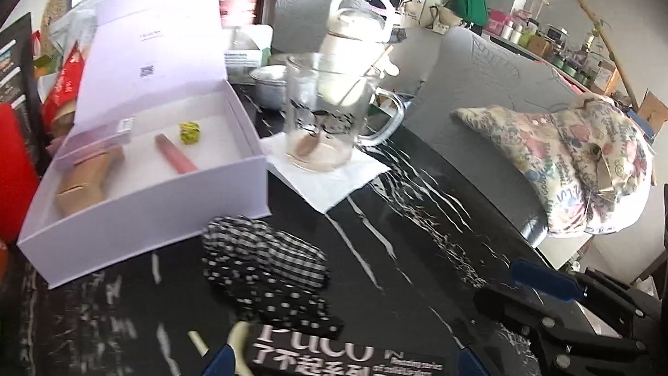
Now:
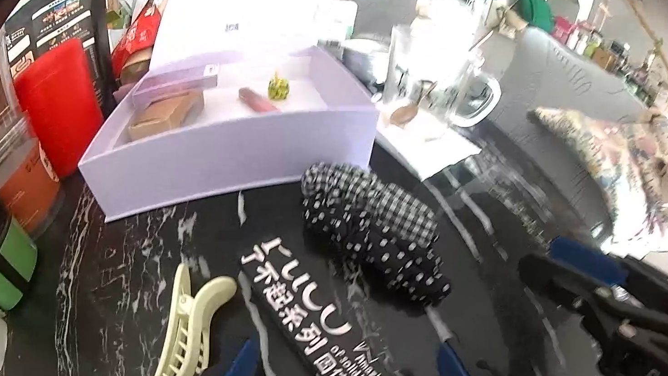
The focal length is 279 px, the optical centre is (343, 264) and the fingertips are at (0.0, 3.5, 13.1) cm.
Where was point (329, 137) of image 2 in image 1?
[226, 190]
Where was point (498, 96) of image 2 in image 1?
[403, 110]
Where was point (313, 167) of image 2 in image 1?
[210, 224]
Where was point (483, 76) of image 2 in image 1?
[386, 94]
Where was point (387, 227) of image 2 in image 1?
[277, 276]
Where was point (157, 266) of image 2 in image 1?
[95, 330]
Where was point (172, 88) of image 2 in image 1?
[92, 149]
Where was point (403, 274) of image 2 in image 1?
[291, 321]
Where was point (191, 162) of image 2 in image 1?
[108, 232]
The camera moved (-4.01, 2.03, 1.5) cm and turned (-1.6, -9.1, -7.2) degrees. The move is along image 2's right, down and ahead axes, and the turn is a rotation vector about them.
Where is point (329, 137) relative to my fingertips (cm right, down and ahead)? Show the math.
In image 1: (226, 190)
Lens distortion: too large to triangulate
Estimated depth ≈ 17.7 cm
Right of the camera ≈ -1.0 cm
Down from the camera ≈ -8.7 cm
From the fingertips = (right, down, depth) - fingertips = (-1.0, -8.7, 17.7) - (0.0, 3.5, 13.1) = (-1.0, -12.2, 4.6) cm
Between the fingers? no
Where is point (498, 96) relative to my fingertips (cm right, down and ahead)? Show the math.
In image 1: (403, 110)
Lens distortion: too large to triangulate
Estimated depth ≈ 21.0 cm
Right of the camera ≈ 15.5 cm
Down from the camera ≈ -16.9 cm
From the fingertips = (right, down, depth) - fingertips = (15.5, -16.9, 21.0) - (0.0, 3.5, 13.1) = (15.5, -20.4, 7.9) cm
Between the fingers? no
